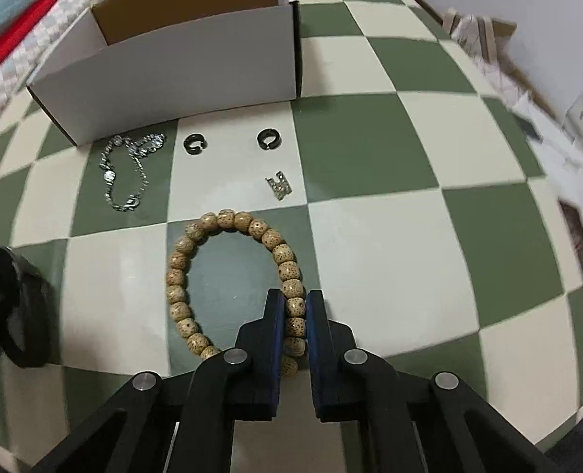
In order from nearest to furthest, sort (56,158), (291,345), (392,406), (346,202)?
1. (392,406)
2. (291,345)
3. (346,202)
4. (56,158)

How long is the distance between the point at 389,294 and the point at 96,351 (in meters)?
0.149

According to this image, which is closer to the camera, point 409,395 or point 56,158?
point 409,395

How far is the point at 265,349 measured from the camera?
0.082 m

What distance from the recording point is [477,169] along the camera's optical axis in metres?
0.150

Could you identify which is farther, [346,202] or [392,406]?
[346,202]

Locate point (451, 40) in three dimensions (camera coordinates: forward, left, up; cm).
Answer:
(20.5, -15.3, 18.4)

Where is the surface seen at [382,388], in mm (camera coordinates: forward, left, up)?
(62, -22, -37)

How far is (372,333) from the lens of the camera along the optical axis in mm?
121

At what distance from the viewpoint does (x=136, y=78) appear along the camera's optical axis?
136mm

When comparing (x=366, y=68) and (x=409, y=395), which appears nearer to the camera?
(x=409, y=395)

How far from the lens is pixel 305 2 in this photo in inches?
9.17

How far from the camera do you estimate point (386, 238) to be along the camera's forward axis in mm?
137

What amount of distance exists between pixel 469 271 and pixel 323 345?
93 millimetres

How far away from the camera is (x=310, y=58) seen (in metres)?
0.191

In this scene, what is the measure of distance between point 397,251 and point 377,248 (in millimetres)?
10

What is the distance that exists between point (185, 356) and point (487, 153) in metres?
0.207

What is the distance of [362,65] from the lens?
186 millimetres

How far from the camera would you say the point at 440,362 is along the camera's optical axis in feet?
0.373

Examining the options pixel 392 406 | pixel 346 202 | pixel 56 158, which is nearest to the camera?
pixel 392 406

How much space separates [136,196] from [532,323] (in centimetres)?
23.3

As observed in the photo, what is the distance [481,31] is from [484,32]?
1.1cm

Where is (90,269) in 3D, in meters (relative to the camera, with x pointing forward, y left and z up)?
(0.137, 0.112, -0.020)
